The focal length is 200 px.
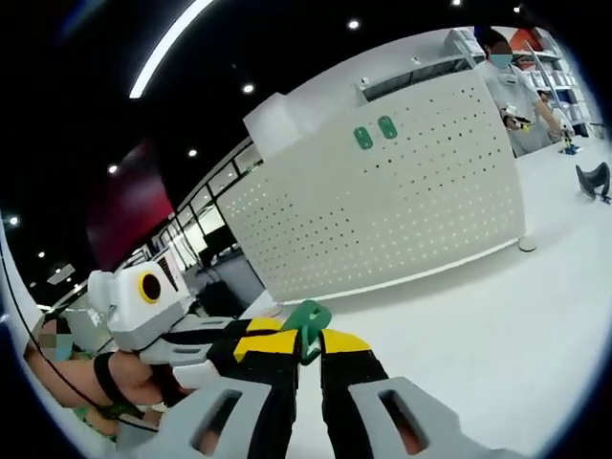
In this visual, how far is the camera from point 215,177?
164.21 inches

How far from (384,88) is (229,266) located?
2874 mm

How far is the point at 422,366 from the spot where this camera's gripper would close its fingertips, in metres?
0.21

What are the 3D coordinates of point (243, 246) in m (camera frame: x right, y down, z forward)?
(-0.190, 0.028, 0.564)

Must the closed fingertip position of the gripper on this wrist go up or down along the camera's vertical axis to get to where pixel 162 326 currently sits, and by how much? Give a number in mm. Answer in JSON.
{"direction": "down", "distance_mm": 22}

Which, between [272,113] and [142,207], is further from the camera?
[272,113]

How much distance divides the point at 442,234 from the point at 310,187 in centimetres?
29.3

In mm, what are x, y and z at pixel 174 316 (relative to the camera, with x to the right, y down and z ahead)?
(-126, 75, 148)

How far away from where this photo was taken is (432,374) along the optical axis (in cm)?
18.4

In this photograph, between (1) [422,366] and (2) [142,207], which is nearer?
(1) [422,366]

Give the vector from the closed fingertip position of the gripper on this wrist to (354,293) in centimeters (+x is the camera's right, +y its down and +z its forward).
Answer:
(10.0, 8.4, 35.1)

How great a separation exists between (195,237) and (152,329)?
229.43 inches

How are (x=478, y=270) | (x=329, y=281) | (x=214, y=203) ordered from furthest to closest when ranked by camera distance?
(x=214, y=203), (x=329, y=281), (x=478, y=270)

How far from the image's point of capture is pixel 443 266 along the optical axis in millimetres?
368

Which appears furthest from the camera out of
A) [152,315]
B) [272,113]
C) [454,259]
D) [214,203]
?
[214,203]

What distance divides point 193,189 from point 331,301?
518.7 cm

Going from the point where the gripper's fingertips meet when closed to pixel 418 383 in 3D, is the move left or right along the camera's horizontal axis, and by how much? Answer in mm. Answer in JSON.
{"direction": "right", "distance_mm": 132}

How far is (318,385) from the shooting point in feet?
0.86

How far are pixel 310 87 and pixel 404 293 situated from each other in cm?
301.7

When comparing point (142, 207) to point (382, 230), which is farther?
point (142, 207)

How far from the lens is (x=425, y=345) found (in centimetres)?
23.7

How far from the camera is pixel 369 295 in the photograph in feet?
1.44

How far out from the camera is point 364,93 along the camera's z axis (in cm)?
176.5

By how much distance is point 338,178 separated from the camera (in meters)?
0.39

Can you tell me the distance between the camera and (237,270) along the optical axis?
229.2 centimetres

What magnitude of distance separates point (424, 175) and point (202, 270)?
299.4 cm

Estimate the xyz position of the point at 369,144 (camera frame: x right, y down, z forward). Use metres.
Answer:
(0.112, -0.170, 0.336)
